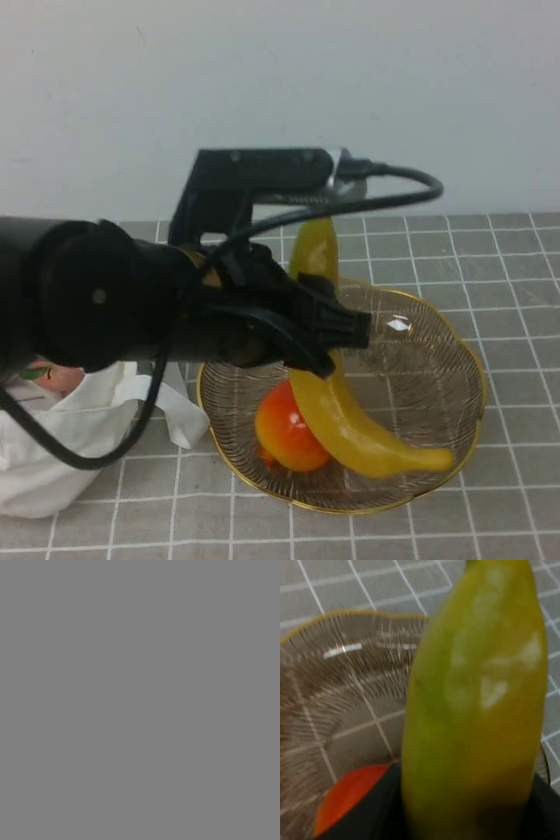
Query: Camera distance of the plate at pixel 280,688? Report lengths in cm.
Result: 27.7
Query: Is the point at 292,769 farther from the camera than the banana at pixel 475,707, or is it the other way around?
Result: point at 292,769
Query: Say the depth of the point at 283,699. Report lengths in cm.
Result: 27.9
Query: If I'm looking through this camera, how far away is the point at 367,583? Report lengths in cm.
Result: 36.6
Query: What's the depth to the point at 368,623? Report lengths in cm.
Result: 30.7
Query: Estimate the distance from the camera to the point at 552,813. Report lengths in cm.
Result: 8.2
Query: Tell me: the point at 343,593 or the point at 486,720, which is nearer the camera?
Result: point at 486,720
